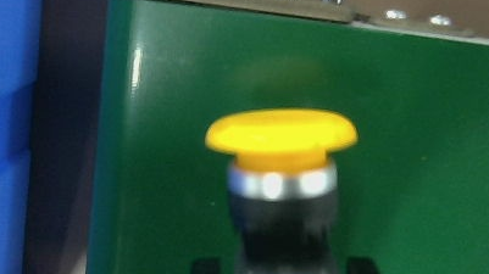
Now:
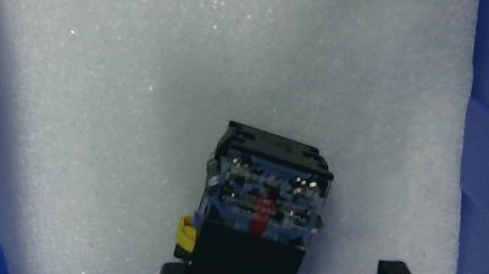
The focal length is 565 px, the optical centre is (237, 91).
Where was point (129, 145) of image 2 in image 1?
out of view
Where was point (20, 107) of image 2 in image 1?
out of view
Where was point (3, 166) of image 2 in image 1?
out of view
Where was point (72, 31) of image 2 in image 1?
out of view
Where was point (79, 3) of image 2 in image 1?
out of view
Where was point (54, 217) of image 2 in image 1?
out of view
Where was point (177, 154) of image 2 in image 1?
out of view
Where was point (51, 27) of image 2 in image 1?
out of view
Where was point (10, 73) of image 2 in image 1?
out of view
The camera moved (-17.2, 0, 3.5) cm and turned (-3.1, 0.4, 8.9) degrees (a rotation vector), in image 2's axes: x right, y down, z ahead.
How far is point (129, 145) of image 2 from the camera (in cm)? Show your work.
Match in image 1: out of view, so can't triangulate
Depth by eye: about 19.2 cm
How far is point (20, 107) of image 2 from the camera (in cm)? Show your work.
Match in image 1: out of view, so can't triangulate
Depth by eye: about 18.9 cm
